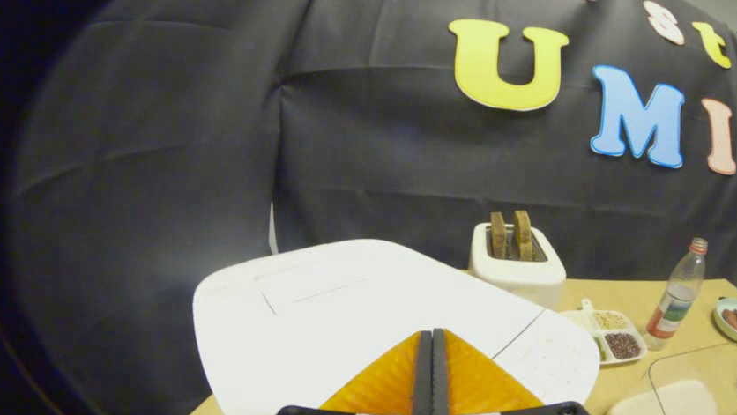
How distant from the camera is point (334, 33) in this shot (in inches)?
30.33

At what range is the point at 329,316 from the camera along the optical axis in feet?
0.67

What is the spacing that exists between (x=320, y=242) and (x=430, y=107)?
1.920ft

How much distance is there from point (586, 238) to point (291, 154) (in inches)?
37.65

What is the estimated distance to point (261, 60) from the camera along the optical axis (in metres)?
0.76

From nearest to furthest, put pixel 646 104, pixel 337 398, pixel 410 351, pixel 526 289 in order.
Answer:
pixel 337 398
pixel 410 351
pixel 526 289
pixel 646 104

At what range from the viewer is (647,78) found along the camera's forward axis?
1.435 feet

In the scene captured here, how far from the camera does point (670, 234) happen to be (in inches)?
19.37

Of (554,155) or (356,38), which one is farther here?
(356,38)

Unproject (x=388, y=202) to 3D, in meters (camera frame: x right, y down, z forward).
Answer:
(0.056, -0.017, 0.805)

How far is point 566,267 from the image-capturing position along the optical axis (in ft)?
2.17

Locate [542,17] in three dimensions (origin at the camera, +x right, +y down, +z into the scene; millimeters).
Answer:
(463, -661, 528)

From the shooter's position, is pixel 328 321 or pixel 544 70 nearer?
pixel 328 321

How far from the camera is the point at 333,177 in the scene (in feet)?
2.77

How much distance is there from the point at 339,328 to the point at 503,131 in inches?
26.79

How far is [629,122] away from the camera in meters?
0.51

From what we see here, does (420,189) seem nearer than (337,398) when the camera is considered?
No

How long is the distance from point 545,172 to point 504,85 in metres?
0.29

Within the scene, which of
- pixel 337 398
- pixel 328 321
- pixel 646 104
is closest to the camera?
pixel 337 398

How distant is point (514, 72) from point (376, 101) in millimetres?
400

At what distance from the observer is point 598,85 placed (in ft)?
1.71

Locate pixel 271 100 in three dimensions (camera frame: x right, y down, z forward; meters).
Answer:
(-0.343, -0.404, 0.853)

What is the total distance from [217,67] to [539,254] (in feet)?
3.07
